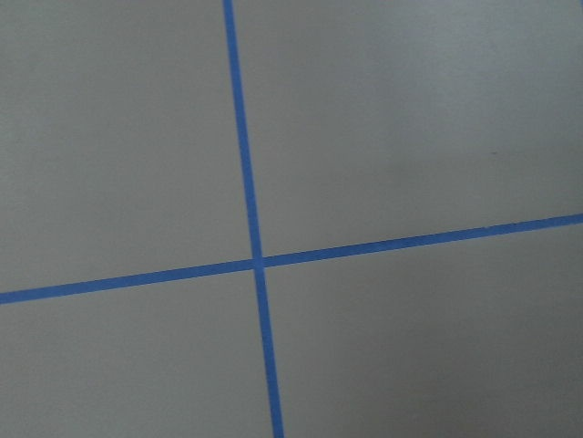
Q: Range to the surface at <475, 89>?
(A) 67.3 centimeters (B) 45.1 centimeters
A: B
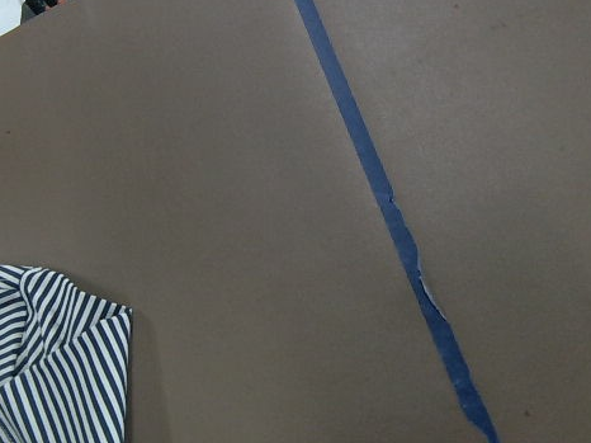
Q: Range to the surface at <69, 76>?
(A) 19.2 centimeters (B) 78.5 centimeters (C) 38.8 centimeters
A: C
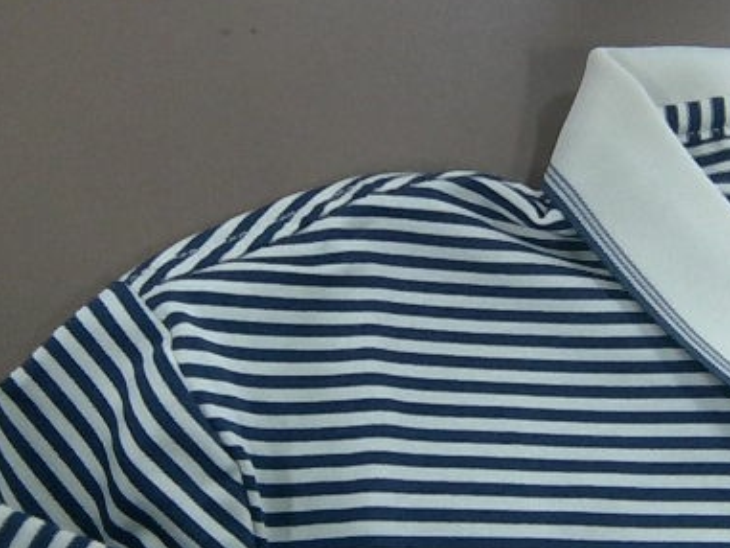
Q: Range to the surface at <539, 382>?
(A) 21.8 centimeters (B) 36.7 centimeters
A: A
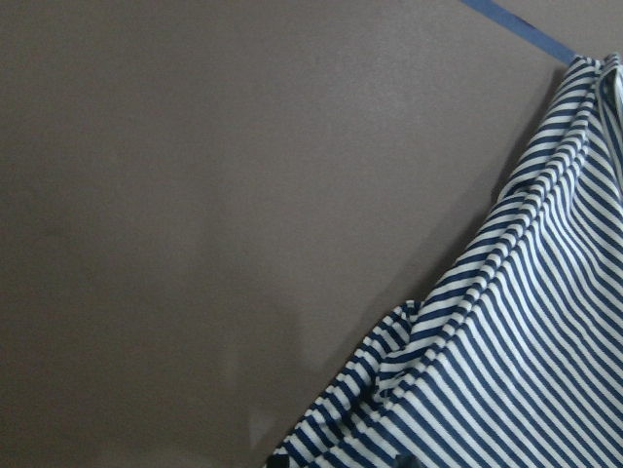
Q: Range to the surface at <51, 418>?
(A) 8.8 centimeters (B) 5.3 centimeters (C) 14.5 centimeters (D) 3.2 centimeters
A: C
